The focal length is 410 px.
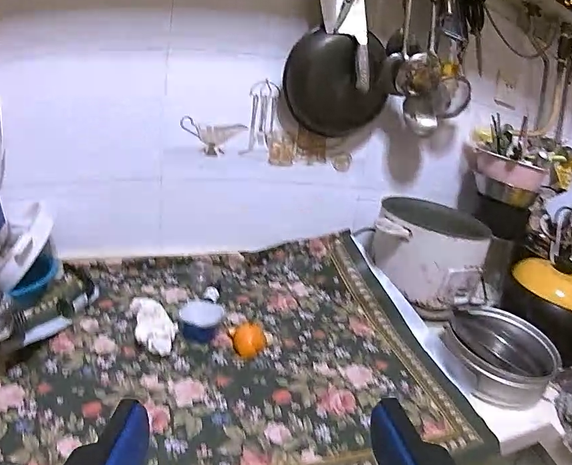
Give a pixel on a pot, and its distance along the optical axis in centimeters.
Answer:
(434, 252), 68.8 centimeters

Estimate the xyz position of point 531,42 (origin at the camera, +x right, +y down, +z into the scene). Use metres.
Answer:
(0.609, -0.502, 0.817)

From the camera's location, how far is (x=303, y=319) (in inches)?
27.42

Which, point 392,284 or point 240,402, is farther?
point 392,284

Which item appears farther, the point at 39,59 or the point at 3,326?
the point at 39,59

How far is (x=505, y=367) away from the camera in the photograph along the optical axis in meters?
0.525

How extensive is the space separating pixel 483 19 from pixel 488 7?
0.109 metres

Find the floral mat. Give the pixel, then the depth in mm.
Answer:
[260,406], 483 mm

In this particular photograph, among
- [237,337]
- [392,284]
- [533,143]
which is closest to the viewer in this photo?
[237,337]

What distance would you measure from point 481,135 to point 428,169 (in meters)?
0.151

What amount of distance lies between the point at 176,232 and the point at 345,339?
0.383 metres

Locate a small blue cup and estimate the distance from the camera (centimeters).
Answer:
[200,321], 58.7 centimeters

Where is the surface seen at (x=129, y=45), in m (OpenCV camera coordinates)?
(-0.264, -0.341, 0.636)

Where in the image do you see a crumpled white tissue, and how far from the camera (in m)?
[153,326], 0.565 m

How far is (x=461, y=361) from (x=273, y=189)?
1.557 ft

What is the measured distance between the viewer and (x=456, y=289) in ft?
2.312

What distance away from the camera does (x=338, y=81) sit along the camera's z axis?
27.41 inches

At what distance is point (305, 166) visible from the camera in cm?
82.1

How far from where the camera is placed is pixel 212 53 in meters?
0.687

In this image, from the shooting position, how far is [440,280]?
69.8cm

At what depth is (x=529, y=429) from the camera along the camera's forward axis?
481 mm
